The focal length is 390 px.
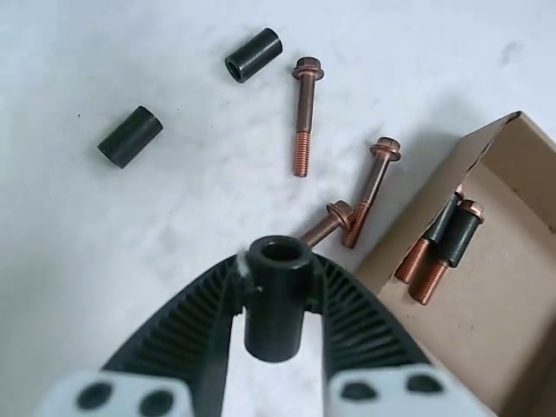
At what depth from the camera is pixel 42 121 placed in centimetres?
22.4

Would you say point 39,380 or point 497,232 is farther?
point 497,232

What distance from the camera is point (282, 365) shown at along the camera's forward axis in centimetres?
22.9

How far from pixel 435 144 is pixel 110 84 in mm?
215

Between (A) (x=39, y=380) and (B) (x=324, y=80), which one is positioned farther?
(B) (x=324, y=80)

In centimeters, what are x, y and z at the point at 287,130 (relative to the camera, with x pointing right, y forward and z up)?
(0.0, 25.3, 5.1)

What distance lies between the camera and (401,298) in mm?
251

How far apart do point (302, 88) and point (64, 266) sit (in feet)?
0.57

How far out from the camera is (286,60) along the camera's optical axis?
0.26 metres

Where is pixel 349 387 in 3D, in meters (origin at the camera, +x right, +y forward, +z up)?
(0.012, 0.076, -0.034)

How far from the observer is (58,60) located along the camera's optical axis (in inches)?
9.11

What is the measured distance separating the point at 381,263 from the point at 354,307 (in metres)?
0.12

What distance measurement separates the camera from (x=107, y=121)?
0.759 ft

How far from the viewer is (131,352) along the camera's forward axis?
0.09m

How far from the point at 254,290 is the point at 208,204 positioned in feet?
0.42

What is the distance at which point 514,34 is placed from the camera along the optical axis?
30.5 cm

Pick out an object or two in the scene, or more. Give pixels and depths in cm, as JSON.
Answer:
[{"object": "brown cardboard box", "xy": [521, 287], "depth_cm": 27.1}, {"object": "loose copper bolt", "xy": [304, 117], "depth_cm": 24.8}, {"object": "short black cylindrical sleeve", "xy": [278, 317], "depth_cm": 11.9}]
